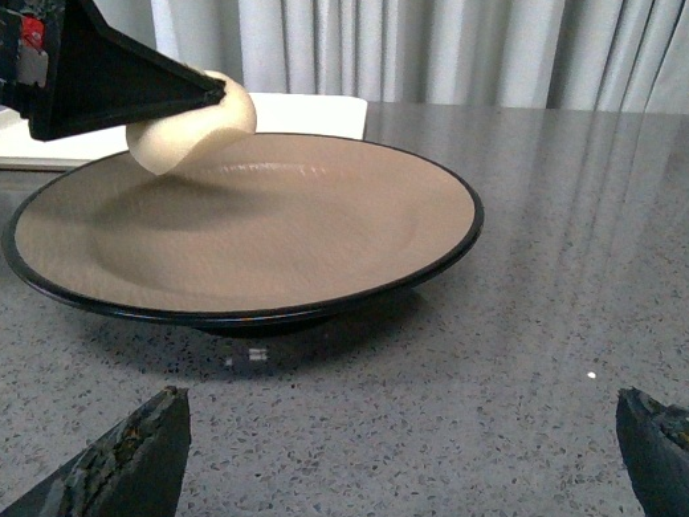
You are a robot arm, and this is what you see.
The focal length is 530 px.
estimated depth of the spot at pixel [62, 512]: 2.6 in.
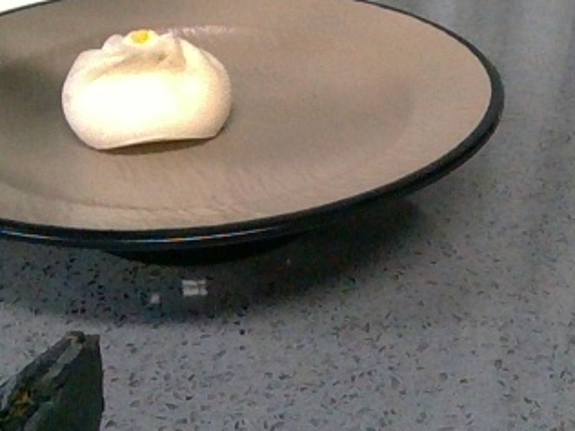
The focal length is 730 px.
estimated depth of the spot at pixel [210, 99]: 10.0 in.
